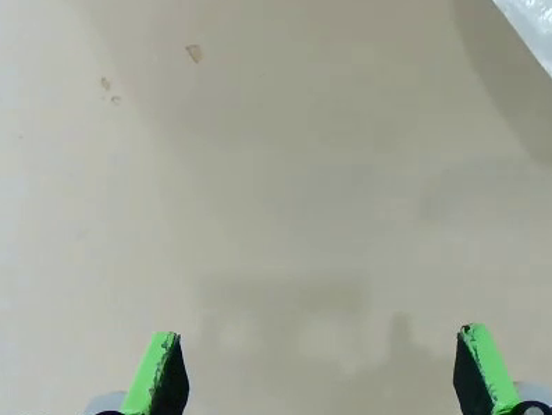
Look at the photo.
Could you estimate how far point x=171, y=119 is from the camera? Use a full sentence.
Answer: Along the camera's viewing axis, point x=171, y=119 is 27.8 centimetres out.
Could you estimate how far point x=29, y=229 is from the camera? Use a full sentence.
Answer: Along the camera's viewing axis, point x=29, y=229 is 29.0 centimetres out.
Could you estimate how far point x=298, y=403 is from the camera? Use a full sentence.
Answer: Along the camera's viewing axis, point x=298, y=403 is 24.8 centimetres out.
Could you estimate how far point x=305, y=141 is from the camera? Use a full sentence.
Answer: Along the camera's viewing axis, point x=305, y=141 is 26.2 centimetres out.
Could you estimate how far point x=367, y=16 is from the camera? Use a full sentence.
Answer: Along the camera's viewing axis, point x=367, y=16 is 26.3 centimetres out.
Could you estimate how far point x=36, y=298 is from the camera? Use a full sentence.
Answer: Along the camera's viewing axis, point x=36, y=298 is 28.4 centimetres out.
